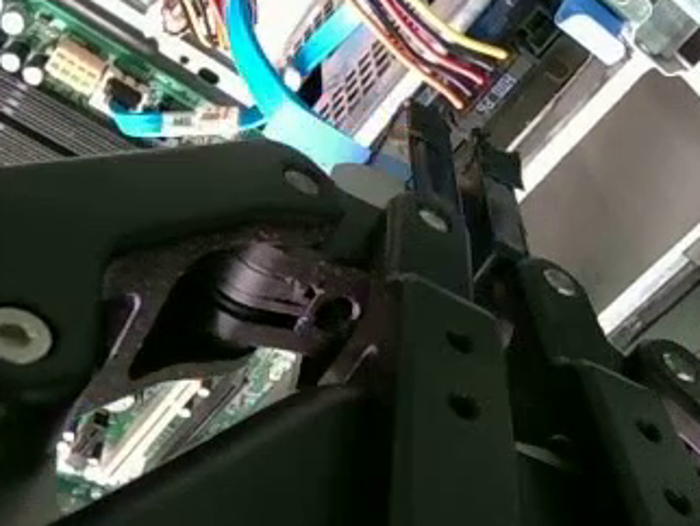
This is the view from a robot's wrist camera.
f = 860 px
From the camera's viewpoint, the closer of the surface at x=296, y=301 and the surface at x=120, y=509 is the surface at x=120, y=509.
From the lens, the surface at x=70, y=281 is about 7.8 cm away.
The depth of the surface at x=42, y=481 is 7.5 cm.
